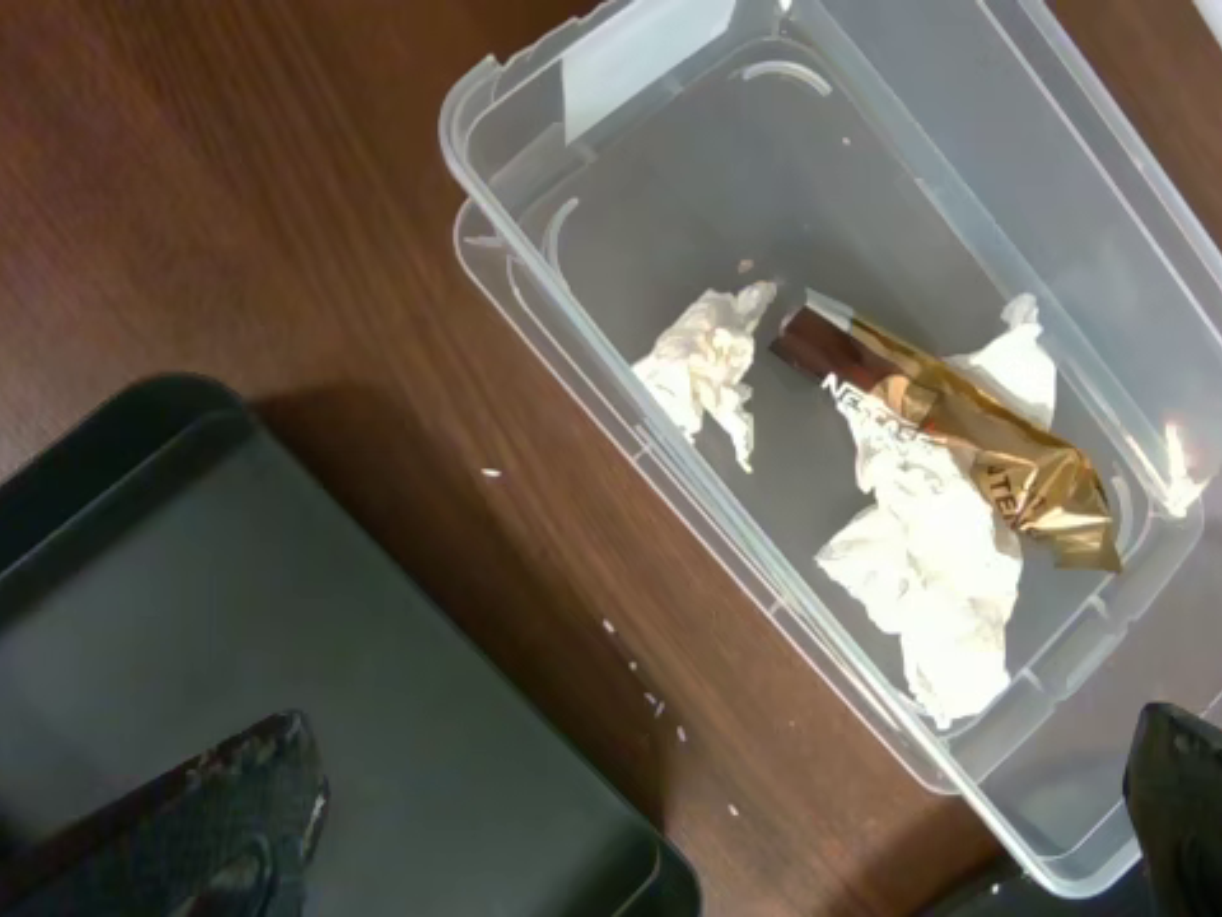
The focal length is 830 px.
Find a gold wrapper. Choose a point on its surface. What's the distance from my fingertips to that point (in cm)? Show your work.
Where the fingertips would meet: at (725, 754), depth ≈ 9.5 cm
Gold wrapper: at (1032, 472), depth ≈ 32.8 cm
Ahead = object depth - fingertip depth = 32.8 - 9.5 = 23.3 cm
Right of the fingertips ≈ 12.0 cm
Down from the fingertips ≈ -2.9 cm
Straight-line distance = √(ahead² + right² + down²) = √(23.3² + 12.0² + (-2.9)²) = 26.4 cm
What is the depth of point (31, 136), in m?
0.30
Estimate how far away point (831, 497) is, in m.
0.35
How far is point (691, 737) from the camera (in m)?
0.34
